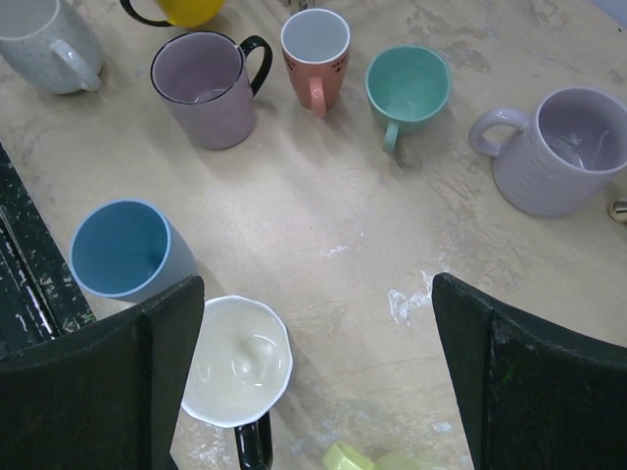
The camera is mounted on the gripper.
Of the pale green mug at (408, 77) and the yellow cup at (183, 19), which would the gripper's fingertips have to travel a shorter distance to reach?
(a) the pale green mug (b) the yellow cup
a
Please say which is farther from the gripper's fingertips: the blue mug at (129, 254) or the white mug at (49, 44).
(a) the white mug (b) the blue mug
a
